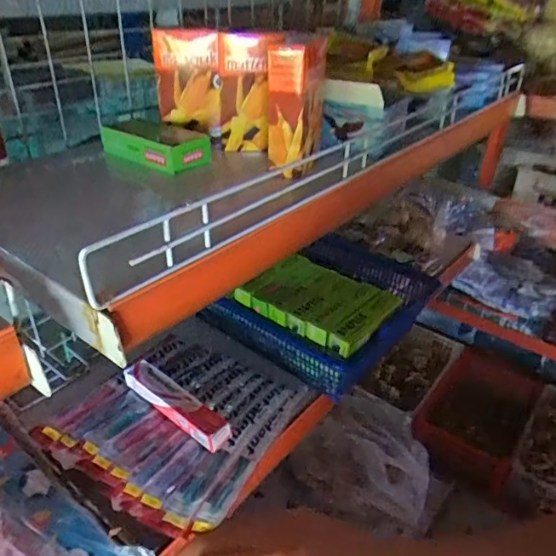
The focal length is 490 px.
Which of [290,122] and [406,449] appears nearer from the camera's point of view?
[290,122]

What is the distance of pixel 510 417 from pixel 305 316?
50.14 inches

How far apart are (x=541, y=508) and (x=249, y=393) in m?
1.03

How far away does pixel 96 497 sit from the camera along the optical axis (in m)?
0.52

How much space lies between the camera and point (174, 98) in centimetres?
58.0

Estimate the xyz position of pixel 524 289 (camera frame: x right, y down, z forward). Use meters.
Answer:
(0.562, 0.027, 1.115)

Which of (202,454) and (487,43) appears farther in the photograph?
(487,43)

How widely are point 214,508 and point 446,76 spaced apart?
0.58 m

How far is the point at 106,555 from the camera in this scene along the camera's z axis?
0.48 metres

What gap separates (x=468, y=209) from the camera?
4.467ft

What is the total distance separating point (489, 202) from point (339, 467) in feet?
2.84

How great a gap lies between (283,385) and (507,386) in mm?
1254

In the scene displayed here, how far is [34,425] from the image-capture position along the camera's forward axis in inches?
23.49

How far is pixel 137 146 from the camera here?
532 millimetres

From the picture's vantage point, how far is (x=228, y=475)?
0.54 metres

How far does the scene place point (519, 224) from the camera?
1.29 m

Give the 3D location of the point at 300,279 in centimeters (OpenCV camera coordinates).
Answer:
(3.1, 0.2, 68.2)

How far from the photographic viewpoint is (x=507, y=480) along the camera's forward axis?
1.26 metres

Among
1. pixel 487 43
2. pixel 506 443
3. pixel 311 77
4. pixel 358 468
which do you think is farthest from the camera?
pixel 506 443

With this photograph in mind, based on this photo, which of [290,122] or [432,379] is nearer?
[290,122]

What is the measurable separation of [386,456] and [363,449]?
5.8 cm

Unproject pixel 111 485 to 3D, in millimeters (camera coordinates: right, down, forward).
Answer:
(-177, 222, 521)

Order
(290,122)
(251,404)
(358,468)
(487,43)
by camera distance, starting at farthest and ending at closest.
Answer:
(358,468)
(487,43)
(251,404)
(290,122)
